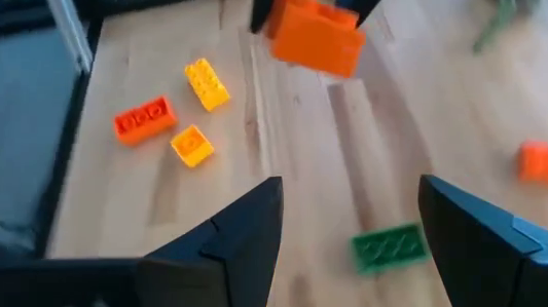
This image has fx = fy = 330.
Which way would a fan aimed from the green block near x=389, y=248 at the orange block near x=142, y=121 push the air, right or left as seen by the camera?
Left.
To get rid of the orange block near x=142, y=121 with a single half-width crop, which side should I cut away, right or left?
Left.
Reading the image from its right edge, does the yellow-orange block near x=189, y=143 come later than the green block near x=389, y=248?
Yes.
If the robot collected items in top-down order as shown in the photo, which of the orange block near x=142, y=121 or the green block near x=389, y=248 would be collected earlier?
The orange block.
